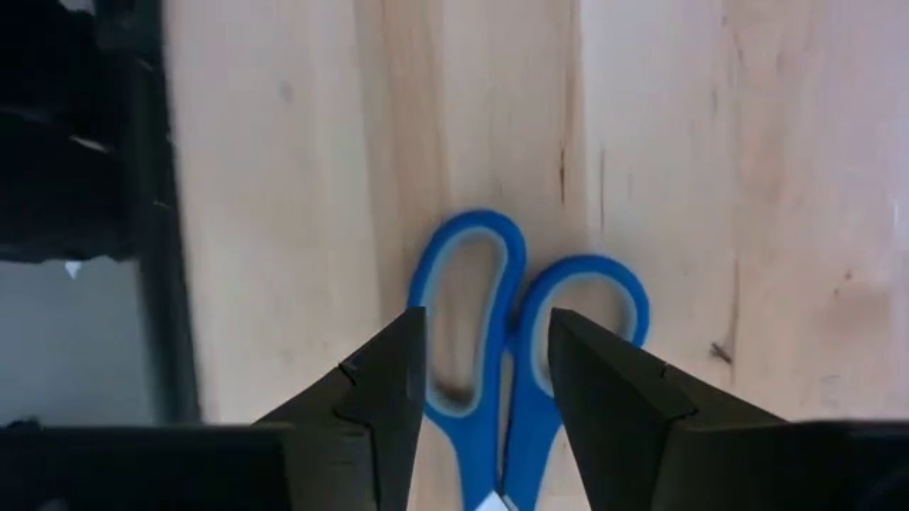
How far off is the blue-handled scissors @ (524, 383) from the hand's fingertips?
approx. 4.2 cm

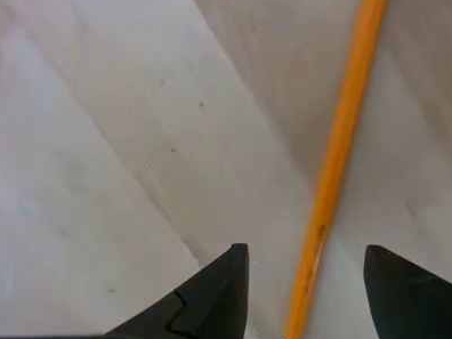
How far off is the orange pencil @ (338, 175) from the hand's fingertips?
approx. 3.0 cm

